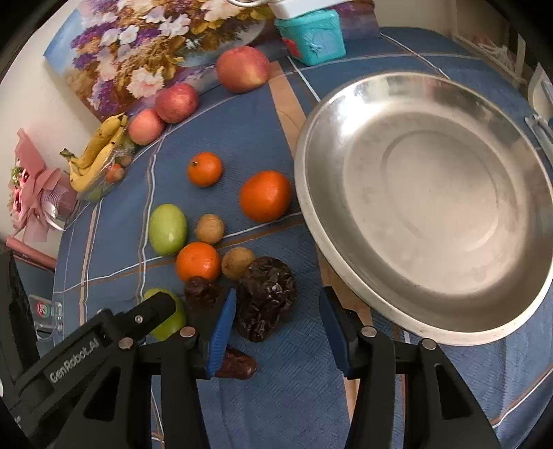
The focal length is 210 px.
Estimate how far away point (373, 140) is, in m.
0.157
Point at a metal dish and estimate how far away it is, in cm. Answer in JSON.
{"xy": [425, 197], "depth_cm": 12.8}
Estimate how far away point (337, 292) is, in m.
0.131
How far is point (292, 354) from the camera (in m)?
0.127
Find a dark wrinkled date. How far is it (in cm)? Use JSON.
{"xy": [268, 290], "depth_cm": 11.8}
